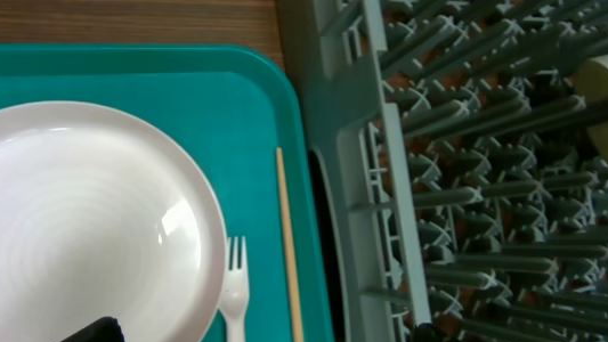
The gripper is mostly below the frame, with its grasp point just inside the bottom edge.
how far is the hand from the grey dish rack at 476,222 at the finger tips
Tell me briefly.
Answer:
Distance is 273 millimeters.
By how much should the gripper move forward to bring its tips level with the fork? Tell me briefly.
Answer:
Approximately 132 millimeters.
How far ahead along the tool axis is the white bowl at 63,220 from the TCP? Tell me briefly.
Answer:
131 millimeters along the approach axis.
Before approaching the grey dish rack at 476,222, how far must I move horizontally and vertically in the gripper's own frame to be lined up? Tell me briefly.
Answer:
Move the gripper 173 millimeters right and 74 millimeters down.
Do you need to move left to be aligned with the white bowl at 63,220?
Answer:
yes
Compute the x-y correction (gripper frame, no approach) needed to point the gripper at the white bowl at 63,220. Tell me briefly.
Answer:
Shift 127 millimeters left and 37 millimeters down.
